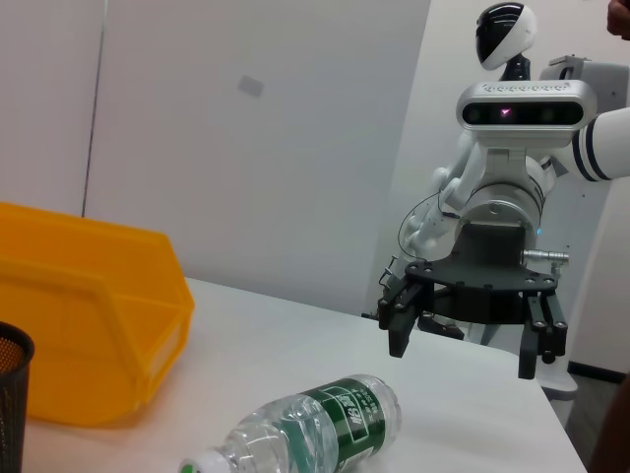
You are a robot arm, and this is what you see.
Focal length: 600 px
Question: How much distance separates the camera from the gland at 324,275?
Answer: I can't see the gland here.

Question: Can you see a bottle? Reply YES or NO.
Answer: YES

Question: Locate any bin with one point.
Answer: 88,325

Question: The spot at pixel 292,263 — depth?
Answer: 82.2 cm

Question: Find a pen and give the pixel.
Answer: I don't see any pen in this image.

